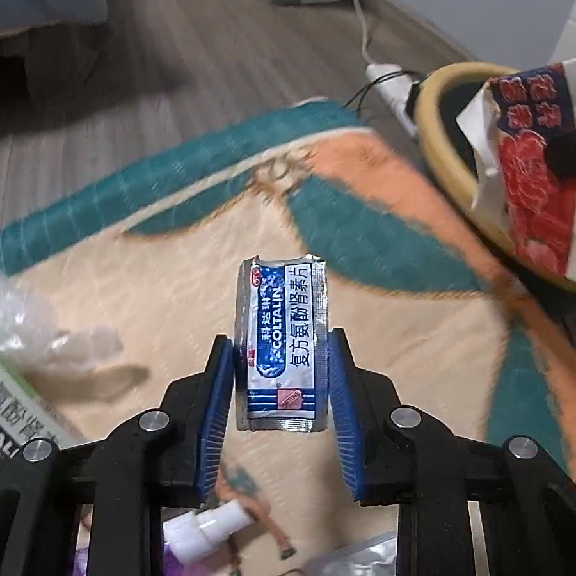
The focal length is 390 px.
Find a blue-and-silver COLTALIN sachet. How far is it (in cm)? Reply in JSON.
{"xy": [285, 298], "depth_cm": 12.2}
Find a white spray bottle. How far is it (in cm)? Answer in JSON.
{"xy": [205, 523], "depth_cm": 13.6}
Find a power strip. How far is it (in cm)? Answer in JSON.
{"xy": [384, 78], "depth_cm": 69.4}
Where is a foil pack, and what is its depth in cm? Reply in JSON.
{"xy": [351, 575], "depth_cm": 13.4}
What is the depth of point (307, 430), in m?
0.108
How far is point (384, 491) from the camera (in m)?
0.064
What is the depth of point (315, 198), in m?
0.245
